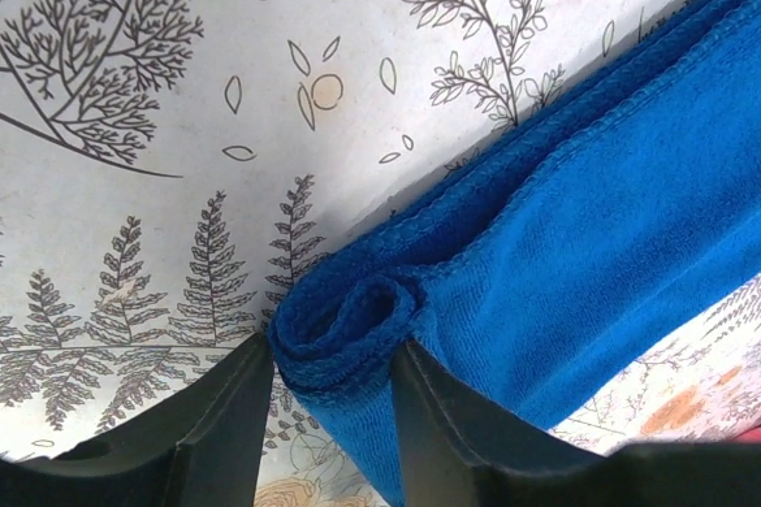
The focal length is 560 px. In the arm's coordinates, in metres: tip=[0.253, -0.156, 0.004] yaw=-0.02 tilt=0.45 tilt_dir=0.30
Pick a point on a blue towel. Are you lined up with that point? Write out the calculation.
Blue towel: at (636, 200)
Spot straight below the gripper: (328, 343)
Offset right in the picture ≈ 0.099 m
Offset up in the picture ≈ 0.019 m
Picture right, in the arm's axes = (cos(yaw), sin(yaw)) = (cos(-0.02), sin(-0.02)) = (1.000, -0.020)
Picture up, in the arm's axes = (-sin(yaw), cos(yaw)) = (0.020, 1.000)
Move = offset right · picture right + offset up · picture up = 0.099 · (1.000, -0.020) + 0.019 · (0.020, 1.000) = (0.099, 0.017) m
Goal = tip + move = (0.253, -0.156) + (0.099, 0.017) = (0.352, -0.139) m
Length of the move = √(0.099² + 0.017²) = 0.100 m
Lined up (within 0.02 m)? 0.100 ≥ 0.02, so no
